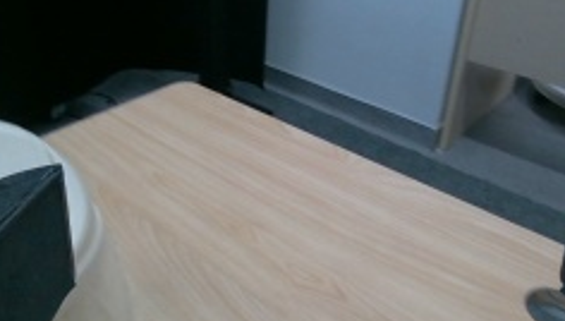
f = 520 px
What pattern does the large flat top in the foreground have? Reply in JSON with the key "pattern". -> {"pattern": "wood grain"}
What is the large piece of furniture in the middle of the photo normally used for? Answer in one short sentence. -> It is a table, normally used for placing things on or working at.
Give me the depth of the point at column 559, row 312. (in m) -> 0.416 m
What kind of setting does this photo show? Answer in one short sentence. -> It shows an indoor room with a pale wall and a grey floor.
